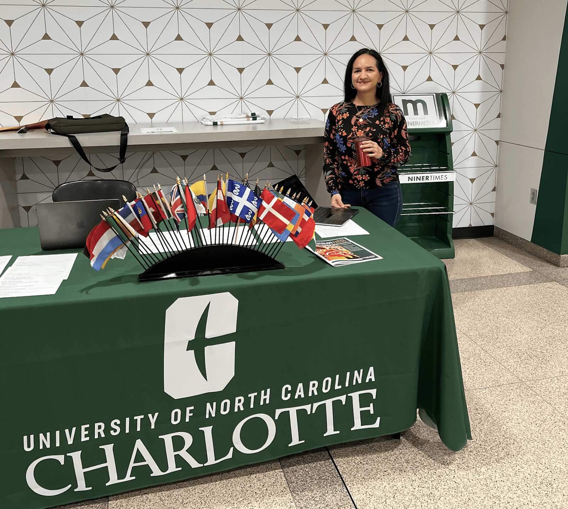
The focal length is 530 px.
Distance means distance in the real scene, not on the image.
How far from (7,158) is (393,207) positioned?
2.75m

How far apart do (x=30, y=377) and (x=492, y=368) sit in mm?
2198

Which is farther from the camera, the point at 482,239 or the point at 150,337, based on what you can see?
the point at 482,239

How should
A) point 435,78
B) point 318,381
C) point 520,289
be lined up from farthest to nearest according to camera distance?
point 435,78 → point 520,289 → point 318,381

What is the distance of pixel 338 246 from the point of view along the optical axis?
82.7 inches

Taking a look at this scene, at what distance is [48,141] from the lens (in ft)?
11.0

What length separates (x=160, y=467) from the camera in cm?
188

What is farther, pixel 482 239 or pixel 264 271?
pixel 482 239

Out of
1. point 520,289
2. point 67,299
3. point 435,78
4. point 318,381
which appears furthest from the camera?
point 435,78

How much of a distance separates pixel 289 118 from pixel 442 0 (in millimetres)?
1583

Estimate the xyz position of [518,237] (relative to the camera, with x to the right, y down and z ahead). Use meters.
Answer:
(2.06, -0.15, 4.68)

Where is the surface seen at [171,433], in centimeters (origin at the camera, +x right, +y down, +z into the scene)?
(-39, 62, 184)

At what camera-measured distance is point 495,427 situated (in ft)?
7.50

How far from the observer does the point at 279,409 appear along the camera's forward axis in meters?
1.92

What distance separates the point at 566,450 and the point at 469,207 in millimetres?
3108

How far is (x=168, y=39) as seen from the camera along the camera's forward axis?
13.0 ft

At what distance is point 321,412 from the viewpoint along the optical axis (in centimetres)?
198

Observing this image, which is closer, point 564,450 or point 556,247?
point 564,450

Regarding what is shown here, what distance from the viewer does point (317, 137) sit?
3.81 m

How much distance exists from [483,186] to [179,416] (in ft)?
13.0

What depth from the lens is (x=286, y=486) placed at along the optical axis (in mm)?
1958

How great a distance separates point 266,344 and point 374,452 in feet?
2.32

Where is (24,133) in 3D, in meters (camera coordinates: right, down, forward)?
(-1.74, -0.81, 3.56)
